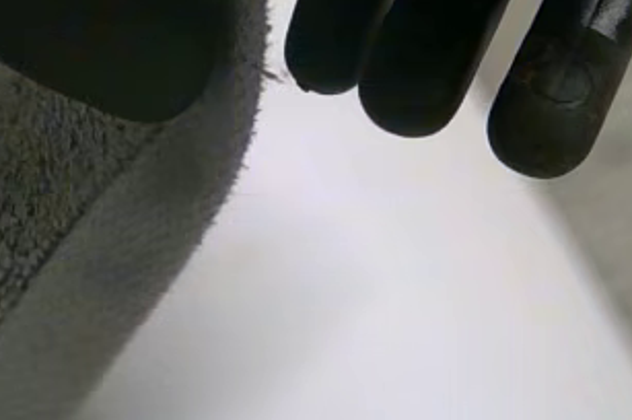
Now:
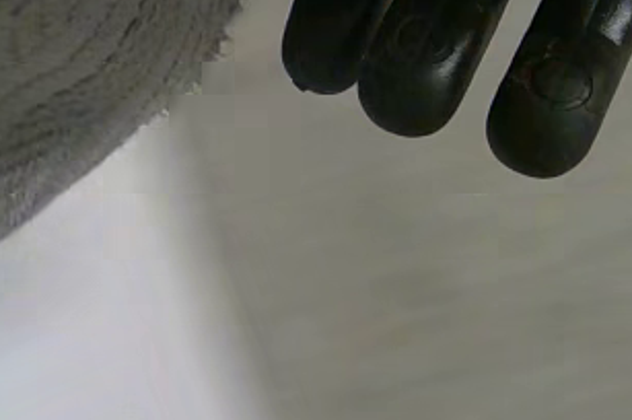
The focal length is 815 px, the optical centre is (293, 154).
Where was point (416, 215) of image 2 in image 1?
out of view
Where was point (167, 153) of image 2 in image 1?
[591, 224]
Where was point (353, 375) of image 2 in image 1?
out of view
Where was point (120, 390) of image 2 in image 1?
out of view
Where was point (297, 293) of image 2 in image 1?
out of view
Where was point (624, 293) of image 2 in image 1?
out of view
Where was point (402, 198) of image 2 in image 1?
out of view
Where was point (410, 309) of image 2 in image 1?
out of view
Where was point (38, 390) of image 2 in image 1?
out of view
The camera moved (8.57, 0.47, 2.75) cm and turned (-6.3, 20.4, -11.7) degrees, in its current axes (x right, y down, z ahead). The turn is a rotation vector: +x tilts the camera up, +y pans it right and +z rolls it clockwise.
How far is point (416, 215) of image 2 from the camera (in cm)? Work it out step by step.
Match in image 1: out of view, so can't triangulate
Estimated depth ≈ 57.0 cm
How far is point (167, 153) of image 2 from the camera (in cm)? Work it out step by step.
Match in image 1: (591, 224)
Lens distortion: small
Without the rotation = (591, 224) rotated by (6.3, -20.4, 11.7) degrees = (279, 159)
Shift in x = 279 - 167 = 112 px
Pixels from centre = 279 - 293 = -14 px
Depth = (focal length * move right - pixels from centre * move ahead) / shift = (815 * 8.57 - (-14) * 2.75) / 112 = (6984.55 - (-38.5)) / 112 = 7023.05 / 112 = 62.7 cm
